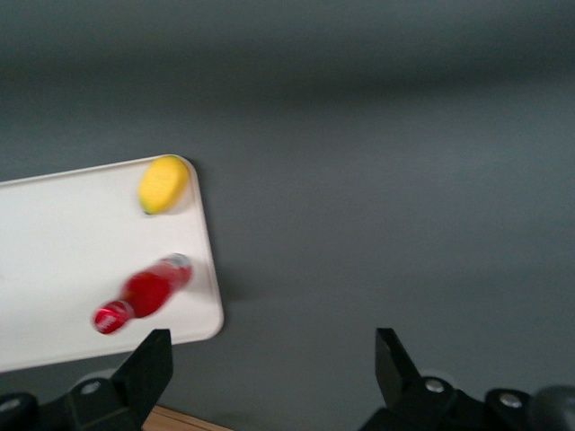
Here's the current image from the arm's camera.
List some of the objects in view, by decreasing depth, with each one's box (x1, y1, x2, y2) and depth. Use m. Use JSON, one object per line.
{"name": "white tray", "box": [0, 157, 224, 372], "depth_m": 0.487}
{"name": "yellow mango", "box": [137, 155, 190, 215], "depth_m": 0.434}
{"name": "red bottle", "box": [93, 253, 192, 334], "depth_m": 0.359}

